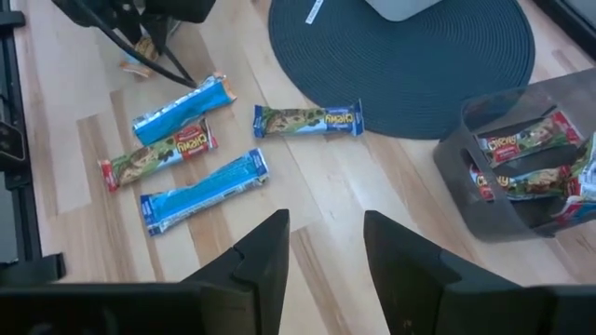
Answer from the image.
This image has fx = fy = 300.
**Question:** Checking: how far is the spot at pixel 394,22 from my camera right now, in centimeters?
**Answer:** About 43.7 cm from the camera.

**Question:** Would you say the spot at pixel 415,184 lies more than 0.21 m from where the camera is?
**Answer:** Yes.

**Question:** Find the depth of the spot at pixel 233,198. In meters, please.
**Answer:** Around 0.332 m.

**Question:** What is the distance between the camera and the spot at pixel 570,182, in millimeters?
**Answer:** Maybe 307 mm.

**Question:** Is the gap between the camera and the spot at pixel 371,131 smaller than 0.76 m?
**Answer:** Yes.

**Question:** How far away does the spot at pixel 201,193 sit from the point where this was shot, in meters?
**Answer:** 0.316 m, roughly.

